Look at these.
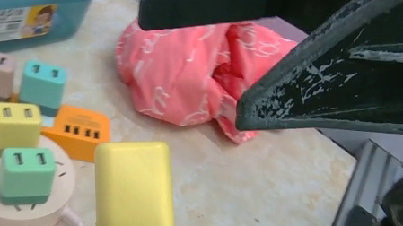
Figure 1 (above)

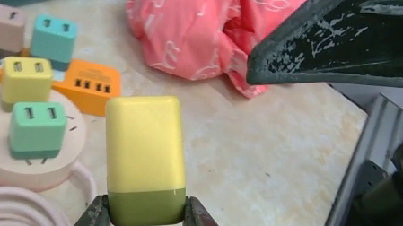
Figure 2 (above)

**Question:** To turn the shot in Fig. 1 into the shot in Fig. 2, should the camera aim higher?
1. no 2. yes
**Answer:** 1

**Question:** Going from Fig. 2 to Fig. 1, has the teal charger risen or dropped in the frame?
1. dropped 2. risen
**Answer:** 1

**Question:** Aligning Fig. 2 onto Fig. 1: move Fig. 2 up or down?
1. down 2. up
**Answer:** 1

